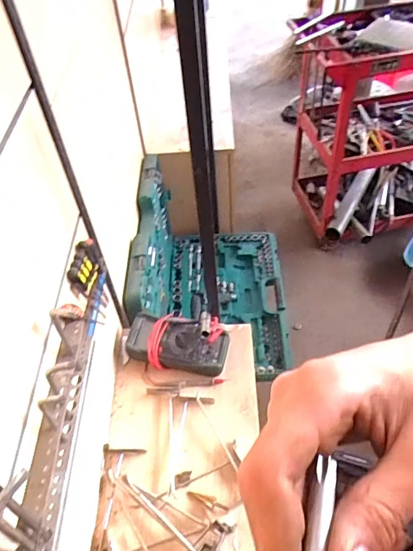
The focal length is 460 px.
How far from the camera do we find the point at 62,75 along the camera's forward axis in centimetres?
134.2

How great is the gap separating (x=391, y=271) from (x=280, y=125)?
1202 millimetres

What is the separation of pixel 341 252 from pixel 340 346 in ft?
1.27

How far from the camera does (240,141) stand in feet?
8.02

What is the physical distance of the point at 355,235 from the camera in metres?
1.86

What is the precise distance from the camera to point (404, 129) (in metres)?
1.70

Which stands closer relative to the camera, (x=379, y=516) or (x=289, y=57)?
(x=379, y=516)

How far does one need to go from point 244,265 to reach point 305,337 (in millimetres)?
353

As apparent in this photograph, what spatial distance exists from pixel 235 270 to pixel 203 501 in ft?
2.98

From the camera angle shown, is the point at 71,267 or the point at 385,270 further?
the point at 385,270

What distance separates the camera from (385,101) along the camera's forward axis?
1914mm

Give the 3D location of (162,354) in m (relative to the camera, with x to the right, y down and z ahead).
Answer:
(-0.088, 0.159, 0.917)

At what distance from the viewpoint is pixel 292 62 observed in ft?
8.26

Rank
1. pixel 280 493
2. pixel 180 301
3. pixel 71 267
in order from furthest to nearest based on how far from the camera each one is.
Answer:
pixel 180 301
pixel 71 267
pixel 280 493

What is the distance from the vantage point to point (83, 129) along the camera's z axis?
149.2cm

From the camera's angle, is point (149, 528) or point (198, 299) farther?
point (198, 299)

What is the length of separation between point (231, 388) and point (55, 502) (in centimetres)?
42.2

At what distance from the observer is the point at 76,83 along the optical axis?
136.0 cm

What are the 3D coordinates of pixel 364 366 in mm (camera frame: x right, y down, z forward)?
(63, 36, 183)

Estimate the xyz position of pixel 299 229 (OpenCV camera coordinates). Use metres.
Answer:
(0.381, -0.190, 1.867)

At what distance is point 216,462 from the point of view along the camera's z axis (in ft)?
2.64

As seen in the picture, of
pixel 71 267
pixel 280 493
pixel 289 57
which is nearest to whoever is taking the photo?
pixel 280 493

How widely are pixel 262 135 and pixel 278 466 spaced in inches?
98.89
